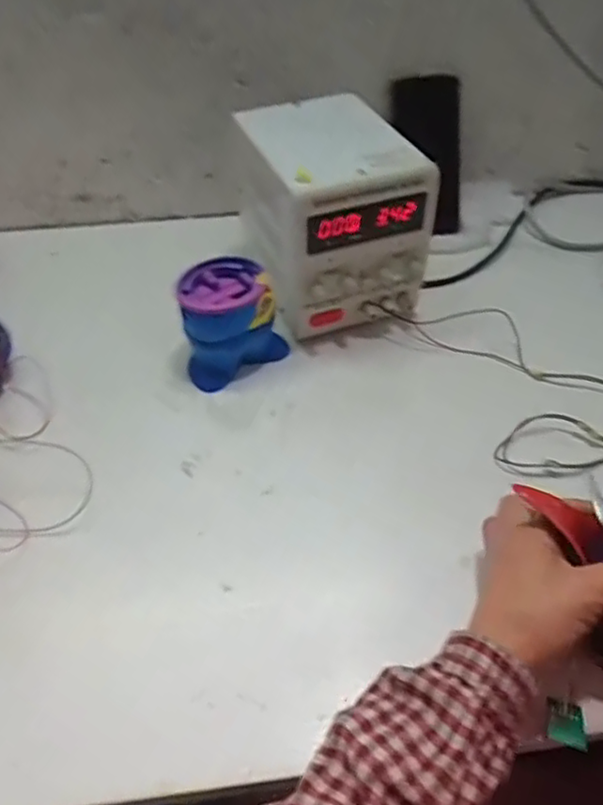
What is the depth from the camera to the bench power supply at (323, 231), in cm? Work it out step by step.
Opposite edges: (336, 94), (336, 330)
Physical size across the line of sight: about 22.5 cm
Size in pixels = 330 - 94 = 236 px
Focal length: about 640 px
Distance = focal length * physical size / size in pixels = 640 * 22.5 / 236 = 61.0 cm
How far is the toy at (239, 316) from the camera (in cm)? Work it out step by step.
Opposite edges: (195, 264), (230, 383)
Physical size across the line of sight: about 11.0 cm
Size in pixels = sqrt((230 - 195)^2 + (383 - 264)^2) = 124 px
Distance = focal length * physical size / size in pixels = 640 * 11.0 / 124 = 56.8 cm
